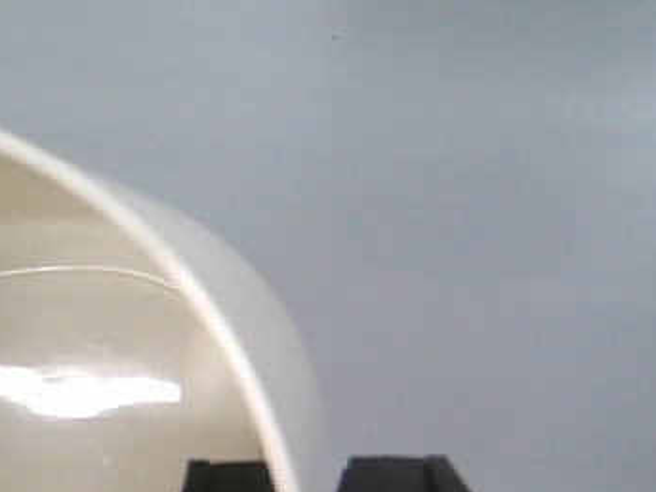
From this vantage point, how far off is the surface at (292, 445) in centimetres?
Roughly 10.2 centimeters.

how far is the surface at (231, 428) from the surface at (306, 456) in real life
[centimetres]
Roughly 6.3 centimeters.

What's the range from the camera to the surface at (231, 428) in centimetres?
Roughly 16.2 centimeters.

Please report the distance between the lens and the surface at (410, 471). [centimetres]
Roughly 10.6 centimeters.

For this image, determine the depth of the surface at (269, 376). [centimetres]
Roughly 11.2 centimeters.

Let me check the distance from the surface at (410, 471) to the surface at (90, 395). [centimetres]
Roughly 8.0 centimeters.

